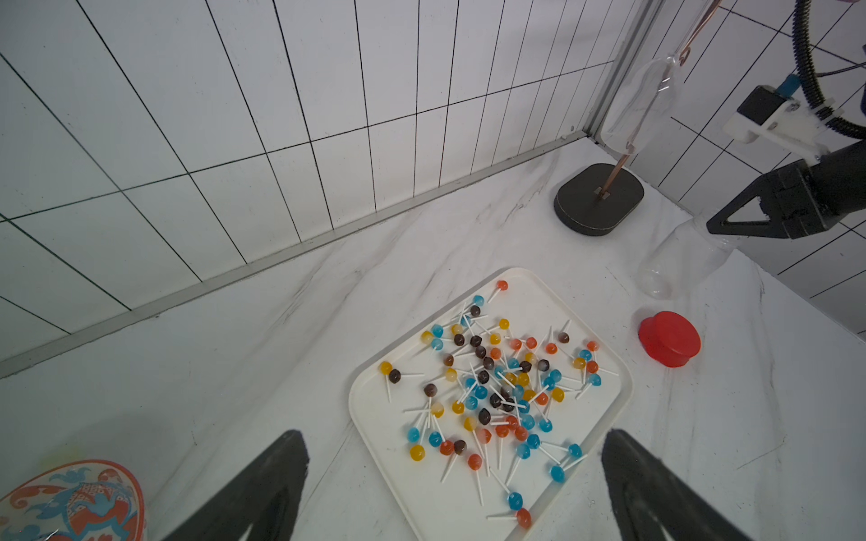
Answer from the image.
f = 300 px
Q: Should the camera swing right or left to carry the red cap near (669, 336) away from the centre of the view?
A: left
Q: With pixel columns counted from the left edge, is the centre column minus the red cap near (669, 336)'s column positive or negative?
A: negative
